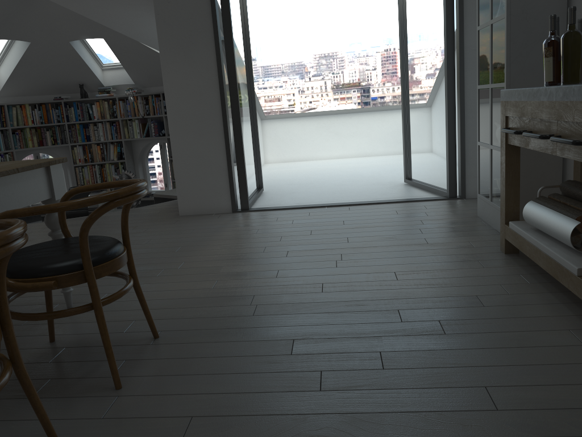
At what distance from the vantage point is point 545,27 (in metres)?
3.08

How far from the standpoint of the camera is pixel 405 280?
2.72m

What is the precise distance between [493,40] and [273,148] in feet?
39.0

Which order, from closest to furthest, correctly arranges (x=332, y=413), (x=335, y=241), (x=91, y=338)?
(x=332, y=413) → (x=91, y=338) → (x=335, y=241)

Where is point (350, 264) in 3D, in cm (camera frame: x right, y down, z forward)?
(36, 37, 304)

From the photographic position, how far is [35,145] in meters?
8.80

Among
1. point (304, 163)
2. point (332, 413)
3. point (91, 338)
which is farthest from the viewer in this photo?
point (304, 163)

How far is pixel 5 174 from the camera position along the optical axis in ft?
6.99

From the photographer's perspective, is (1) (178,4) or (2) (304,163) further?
(2) (304,163)

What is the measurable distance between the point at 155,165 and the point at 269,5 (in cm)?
1190

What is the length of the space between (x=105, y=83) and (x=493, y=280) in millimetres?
8363

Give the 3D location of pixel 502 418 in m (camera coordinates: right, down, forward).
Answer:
(0.64, 0.65, 1.52)

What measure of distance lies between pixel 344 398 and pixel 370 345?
38 cm

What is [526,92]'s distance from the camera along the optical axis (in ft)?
8.27

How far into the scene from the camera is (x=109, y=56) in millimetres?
21416

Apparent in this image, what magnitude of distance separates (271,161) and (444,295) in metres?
6.42

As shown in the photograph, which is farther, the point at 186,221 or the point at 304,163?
the point at 304,163

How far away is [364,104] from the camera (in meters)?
20.7

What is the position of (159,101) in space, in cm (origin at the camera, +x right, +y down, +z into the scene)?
(-230, -178, 881)

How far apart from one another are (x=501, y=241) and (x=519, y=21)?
1348 mm

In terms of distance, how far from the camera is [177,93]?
467cm

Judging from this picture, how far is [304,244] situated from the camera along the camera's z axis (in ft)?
11.6

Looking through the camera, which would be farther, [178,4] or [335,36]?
[335,36]
